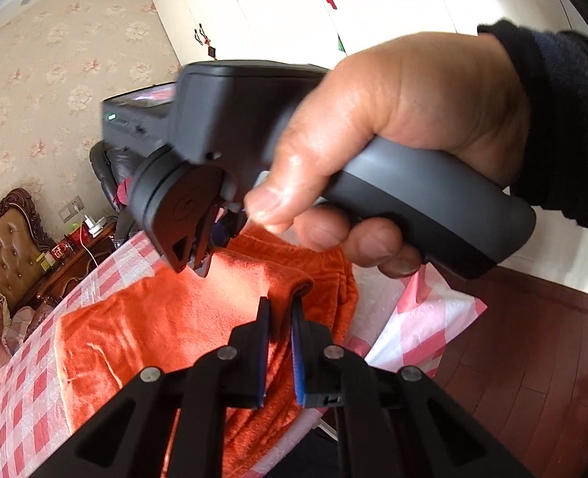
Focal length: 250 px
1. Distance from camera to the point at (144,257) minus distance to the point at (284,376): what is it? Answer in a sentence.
The point at (144,257) is 22.8 centimetres farther back.
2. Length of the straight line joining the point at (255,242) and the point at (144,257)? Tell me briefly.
Somewhere around 23.2 centimetres.
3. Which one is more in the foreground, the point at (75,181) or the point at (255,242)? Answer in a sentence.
The point at (255,242) is closer to the camera.
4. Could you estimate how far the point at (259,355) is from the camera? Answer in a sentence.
Its depth is about 8.3 centimetres.
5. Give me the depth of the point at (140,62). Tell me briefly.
About 112.8 centimetres.
